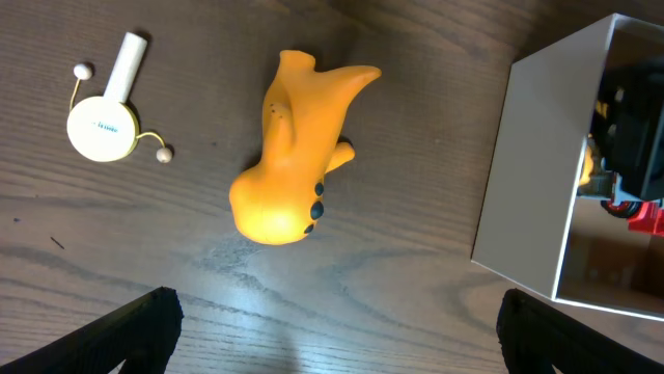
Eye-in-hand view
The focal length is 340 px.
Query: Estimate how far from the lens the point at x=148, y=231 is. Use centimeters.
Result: It's roughly 27.7 cm from the lens.
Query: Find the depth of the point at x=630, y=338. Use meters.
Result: About 0.340 m from the camera.
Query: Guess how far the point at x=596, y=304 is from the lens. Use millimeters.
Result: Looks like 231 mm.
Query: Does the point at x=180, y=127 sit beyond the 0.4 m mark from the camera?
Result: No.
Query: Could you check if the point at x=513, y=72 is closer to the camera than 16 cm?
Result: No.
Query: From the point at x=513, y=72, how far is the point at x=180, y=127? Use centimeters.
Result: It's about 29.5 cm.
